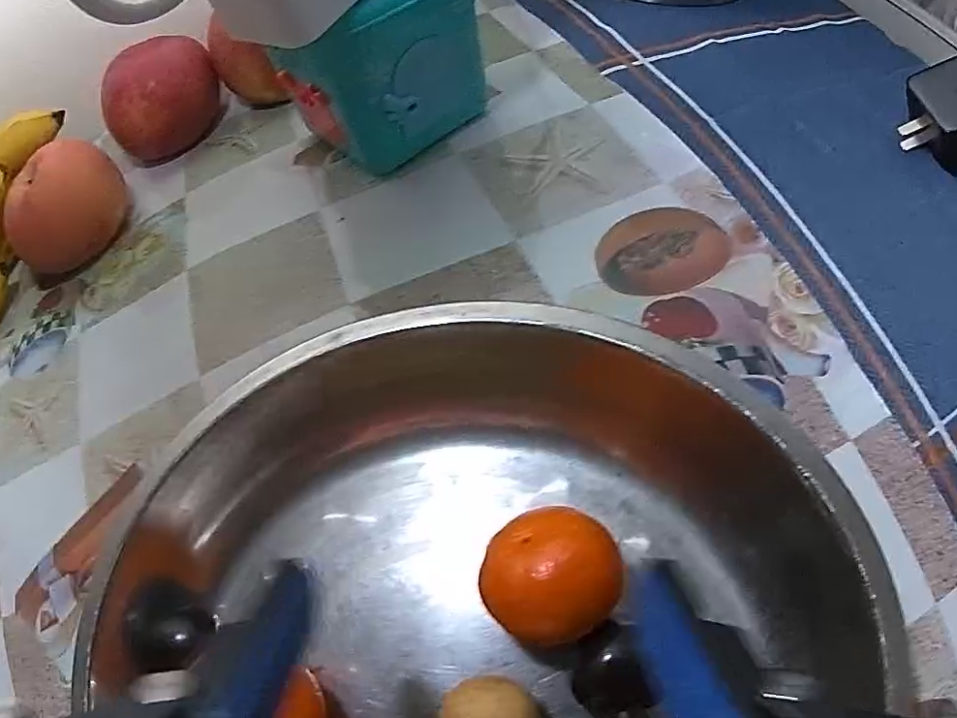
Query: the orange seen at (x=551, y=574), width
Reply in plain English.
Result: To grasp the orange seen at (x=551, y=574), the gripper must open about 3 centimeters.
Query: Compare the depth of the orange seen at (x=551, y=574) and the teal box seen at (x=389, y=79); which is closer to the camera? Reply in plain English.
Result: Looking at the orange seen at (x=551, y=574) and the teal box seen at (x=389, y=79), the camera sits closer to the orange.
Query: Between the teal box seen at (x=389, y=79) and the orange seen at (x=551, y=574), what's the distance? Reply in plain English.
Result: Measured point to point, the teal box seen at (x=389, y=79) and the orange seen at (x=551, y=574) are 19 centimeters apart.
